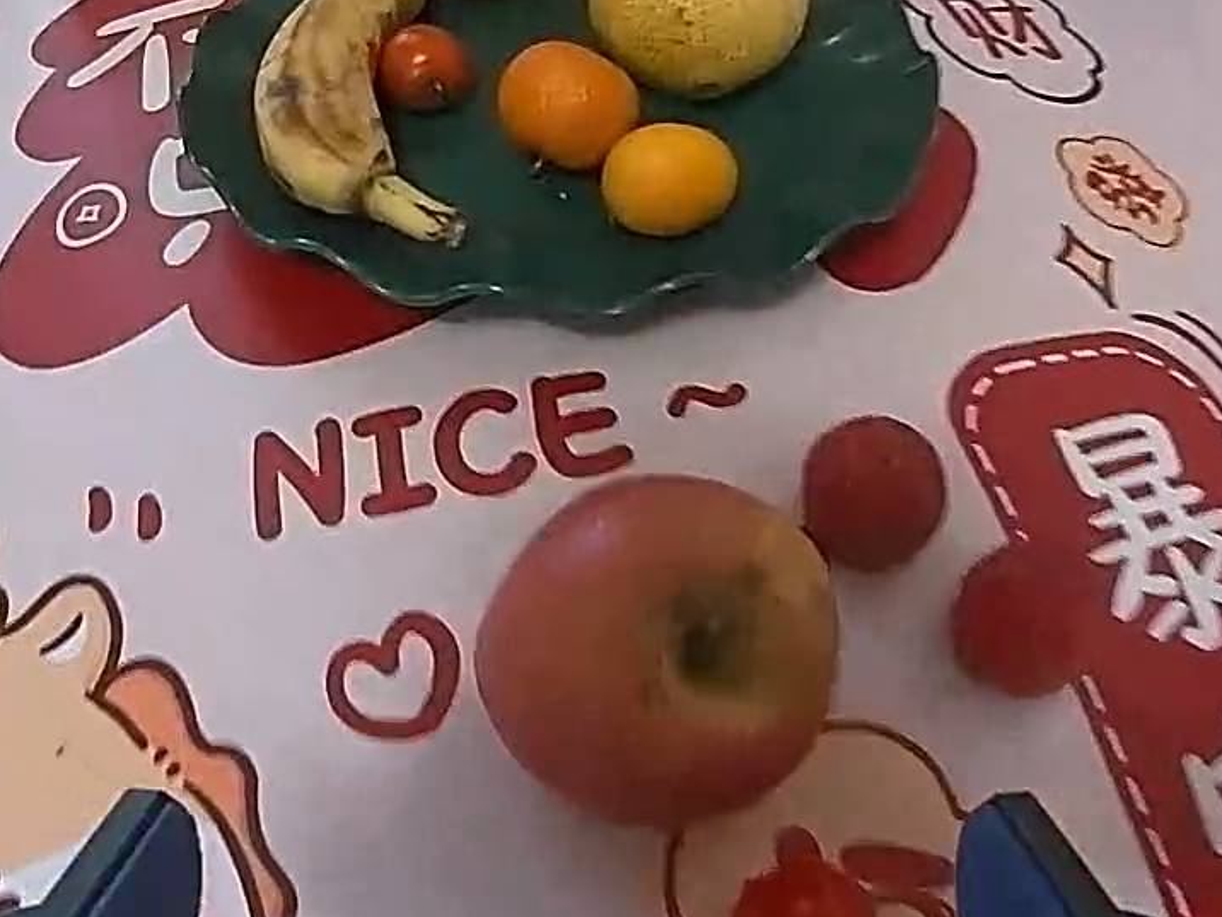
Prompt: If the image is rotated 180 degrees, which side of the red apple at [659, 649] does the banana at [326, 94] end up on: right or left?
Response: Right

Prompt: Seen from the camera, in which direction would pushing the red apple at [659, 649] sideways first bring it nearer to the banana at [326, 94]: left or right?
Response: Left

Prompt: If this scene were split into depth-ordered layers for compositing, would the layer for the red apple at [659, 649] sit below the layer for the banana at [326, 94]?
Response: No

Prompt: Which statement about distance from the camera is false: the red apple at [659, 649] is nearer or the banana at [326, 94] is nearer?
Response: The banana is nearer

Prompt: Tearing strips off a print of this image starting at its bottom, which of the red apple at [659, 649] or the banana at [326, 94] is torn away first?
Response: The red apple

